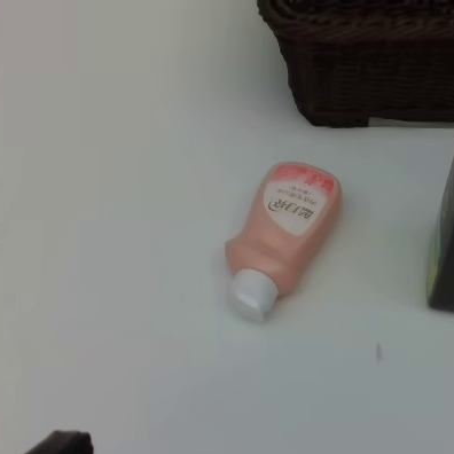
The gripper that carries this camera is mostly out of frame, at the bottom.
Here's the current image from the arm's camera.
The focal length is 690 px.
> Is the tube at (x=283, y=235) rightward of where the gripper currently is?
no
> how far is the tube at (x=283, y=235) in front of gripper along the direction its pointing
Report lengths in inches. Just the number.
11.9
